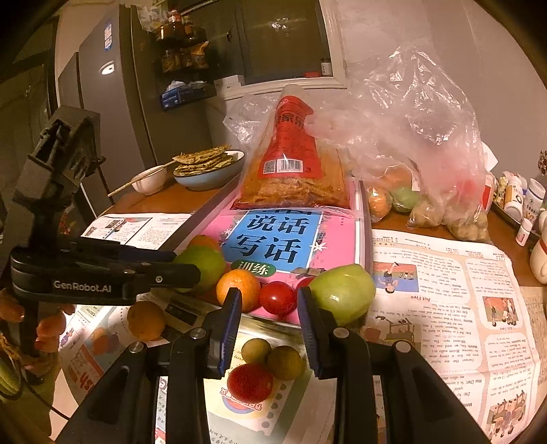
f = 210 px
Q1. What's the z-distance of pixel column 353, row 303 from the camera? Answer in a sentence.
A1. From where the picture was taken, pixel column 353, row 303 is about 114 millimetres away.

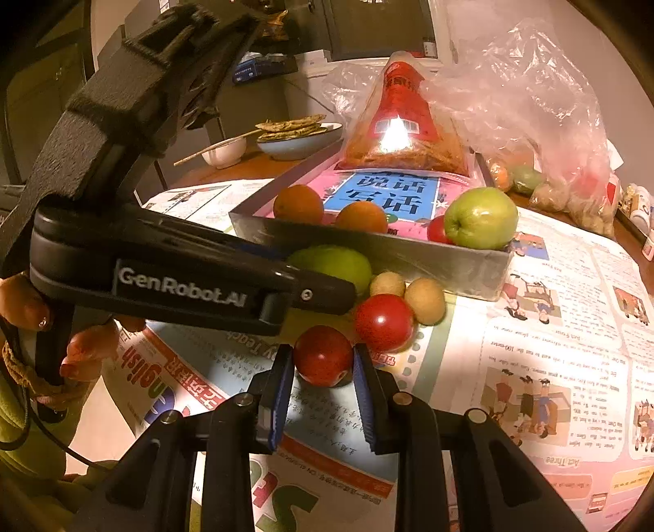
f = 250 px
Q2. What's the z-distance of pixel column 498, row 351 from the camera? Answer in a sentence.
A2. From where the picture was taken, pixel column 498, row 351 is about 120 millimetres away.

